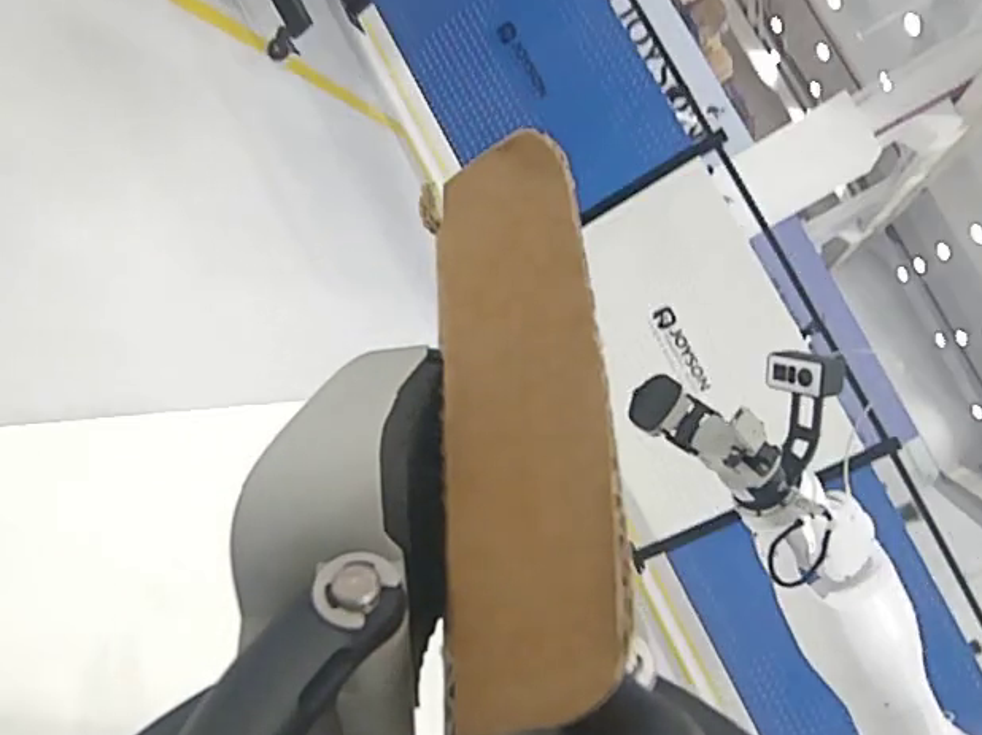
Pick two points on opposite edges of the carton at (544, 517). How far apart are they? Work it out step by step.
True span ≈ 2.2 cm
Opposite edges: (447, 519), (623, 516)
Span in pixels = √((623 − 447)² + (519 − 516)²) = 176 px
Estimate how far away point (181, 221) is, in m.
1.673
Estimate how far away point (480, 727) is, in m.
0.085
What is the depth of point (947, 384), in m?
6.553
